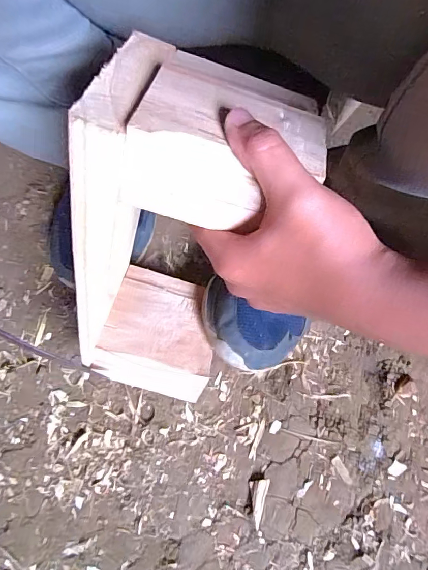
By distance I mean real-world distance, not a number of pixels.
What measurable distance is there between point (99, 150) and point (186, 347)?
0.737ft

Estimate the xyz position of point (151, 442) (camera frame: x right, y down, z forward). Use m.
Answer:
(-0.067, 0.169, 0.433)

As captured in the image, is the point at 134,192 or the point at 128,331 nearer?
the point at 134,192

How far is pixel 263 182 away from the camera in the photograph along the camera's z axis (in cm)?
20.3

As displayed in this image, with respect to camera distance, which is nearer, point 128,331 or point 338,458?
point 128,331

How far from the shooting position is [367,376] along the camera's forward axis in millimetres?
469

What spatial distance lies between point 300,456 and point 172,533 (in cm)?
15.2

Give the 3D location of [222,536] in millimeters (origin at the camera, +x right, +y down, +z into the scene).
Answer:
(9, 256, 411)

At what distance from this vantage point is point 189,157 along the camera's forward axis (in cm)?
21.3

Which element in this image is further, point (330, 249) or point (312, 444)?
point (312, 444)

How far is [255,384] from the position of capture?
460 mm

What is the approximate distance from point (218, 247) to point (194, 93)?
0.088 metres

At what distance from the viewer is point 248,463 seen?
0.431 m

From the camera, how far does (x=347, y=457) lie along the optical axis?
440mm

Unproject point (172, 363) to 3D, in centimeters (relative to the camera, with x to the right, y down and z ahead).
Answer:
(-3.8, 7.3, 37.5)

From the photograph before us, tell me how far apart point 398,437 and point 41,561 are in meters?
0.392

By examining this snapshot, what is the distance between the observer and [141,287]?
0.418 m

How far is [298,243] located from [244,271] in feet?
0.125

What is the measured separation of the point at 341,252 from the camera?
0.202 m

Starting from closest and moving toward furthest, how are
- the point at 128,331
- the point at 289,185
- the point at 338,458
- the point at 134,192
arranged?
the point at 289,185 → the point at 134,192 → the point at 128,331 → the point at 338,458

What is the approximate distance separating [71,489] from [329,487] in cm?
26.9

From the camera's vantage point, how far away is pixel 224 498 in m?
0.420

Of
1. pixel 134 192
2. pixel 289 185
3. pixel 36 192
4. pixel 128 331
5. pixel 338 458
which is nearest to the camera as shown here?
pixel 289 185
